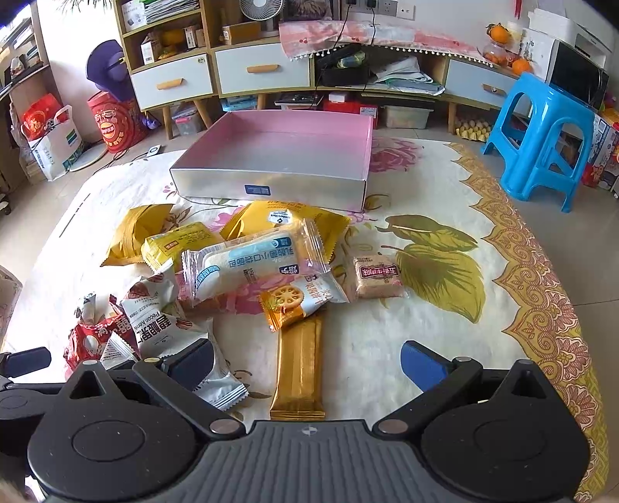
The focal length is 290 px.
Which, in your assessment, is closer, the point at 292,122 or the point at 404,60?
the point at 292,122

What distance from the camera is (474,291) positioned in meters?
0.260

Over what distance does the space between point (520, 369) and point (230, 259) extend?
21.9cm

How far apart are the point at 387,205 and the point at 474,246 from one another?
0.118 metres

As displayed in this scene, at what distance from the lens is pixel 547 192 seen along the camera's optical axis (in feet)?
2.904

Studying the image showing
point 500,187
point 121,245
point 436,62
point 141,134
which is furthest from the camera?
point 141,134

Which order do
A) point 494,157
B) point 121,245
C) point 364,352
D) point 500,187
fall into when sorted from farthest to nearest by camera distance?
point 494,157 → point 500,187 → point 121,245 → point 364,352

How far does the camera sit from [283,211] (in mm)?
271

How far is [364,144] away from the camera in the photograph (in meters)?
0.424

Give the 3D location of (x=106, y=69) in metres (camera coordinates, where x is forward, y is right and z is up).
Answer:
(0.787, -0.917, 0.919)

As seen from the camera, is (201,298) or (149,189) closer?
(201,298)

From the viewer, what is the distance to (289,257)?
0.244 m

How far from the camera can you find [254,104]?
1064 millimetres

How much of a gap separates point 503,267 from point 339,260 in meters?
0.192

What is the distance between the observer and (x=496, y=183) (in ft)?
1.237

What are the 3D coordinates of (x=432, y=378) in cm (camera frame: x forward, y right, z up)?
(9.7, 4.6, -4.0)

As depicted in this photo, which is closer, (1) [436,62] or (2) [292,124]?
(2) [292,124]

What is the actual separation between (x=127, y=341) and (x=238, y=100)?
1158 mm

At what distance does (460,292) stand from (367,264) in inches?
4.02

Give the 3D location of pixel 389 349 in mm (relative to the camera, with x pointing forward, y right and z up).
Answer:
(229, 65, -64)

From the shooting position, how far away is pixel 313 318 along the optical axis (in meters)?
0.237

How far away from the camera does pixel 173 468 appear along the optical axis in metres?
0.040

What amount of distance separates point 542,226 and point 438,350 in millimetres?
937
